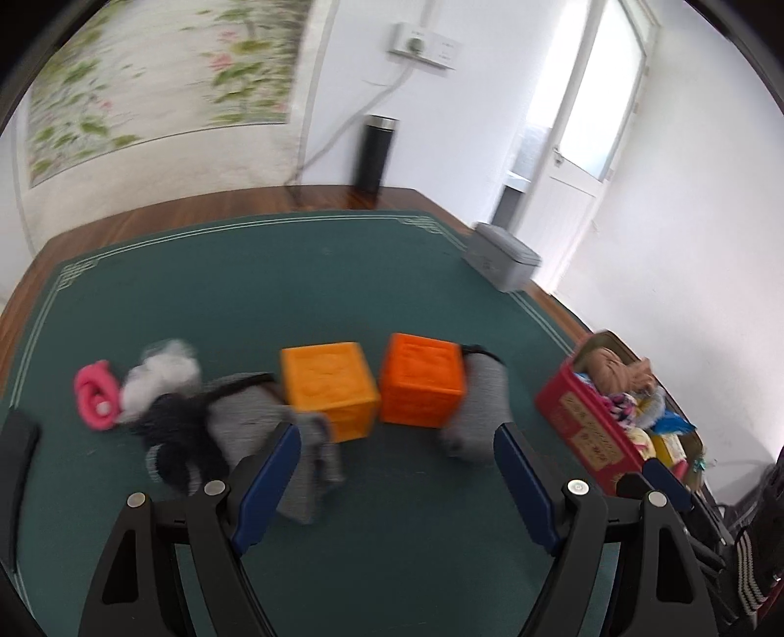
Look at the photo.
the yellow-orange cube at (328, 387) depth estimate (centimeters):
19.2
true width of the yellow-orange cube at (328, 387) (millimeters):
60
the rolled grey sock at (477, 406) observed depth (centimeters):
20.2
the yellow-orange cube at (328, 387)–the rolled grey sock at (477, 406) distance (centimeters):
10.3
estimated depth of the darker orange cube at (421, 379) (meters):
0.217
